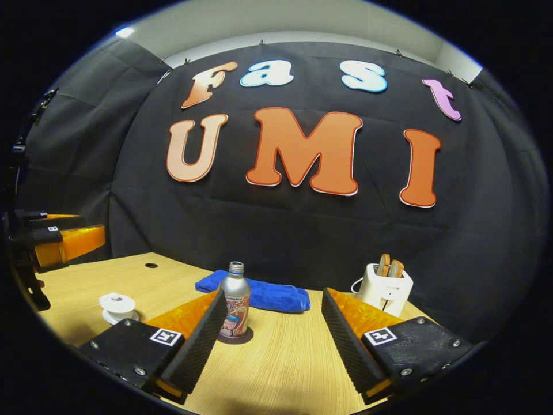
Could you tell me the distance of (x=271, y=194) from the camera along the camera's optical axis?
594mm

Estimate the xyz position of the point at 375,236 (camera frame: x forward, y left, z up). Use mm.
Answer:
(524, -320, -102)

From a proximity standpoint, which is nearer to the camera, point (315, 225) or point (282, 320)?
point (282, 320)

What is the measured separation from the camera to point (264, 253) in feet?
1.989

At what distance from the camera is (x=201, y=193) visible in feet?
2.130

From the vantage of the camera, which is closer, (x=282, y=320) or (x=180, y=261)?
(x=282, y=320)

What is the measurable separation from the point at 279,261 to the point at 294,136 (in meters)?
0.477

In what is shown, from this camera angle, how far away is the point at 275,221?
594 millimetres

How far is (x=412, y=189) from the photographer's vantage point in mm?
484

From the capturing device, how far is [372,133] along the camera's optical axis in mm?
509

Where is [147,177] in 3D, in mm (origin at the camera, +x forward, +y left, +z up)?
(693, 597, 165)

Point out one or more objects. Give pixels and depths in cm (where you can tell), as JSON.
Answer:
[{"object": "white toaster", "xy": [385, 289], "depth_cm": 34.9}, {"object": "folded blue towel", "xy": [254, 295]}, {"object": "dark coaster", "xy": [237, 338], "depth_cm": 30.6}, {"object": "silver water bottle", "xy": [235, 308]}]

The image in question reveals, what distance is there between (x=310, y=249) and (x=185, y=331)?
0.533 m

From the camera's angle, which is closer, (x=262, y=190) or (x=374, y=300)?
(x=374, y=300)

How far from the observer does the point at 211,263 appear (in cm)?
65.1

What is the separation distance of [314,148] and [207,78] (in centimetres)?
68.7

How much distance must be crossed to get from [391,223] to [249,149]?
21.98 inches

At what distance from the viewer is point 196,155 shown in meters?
0.652
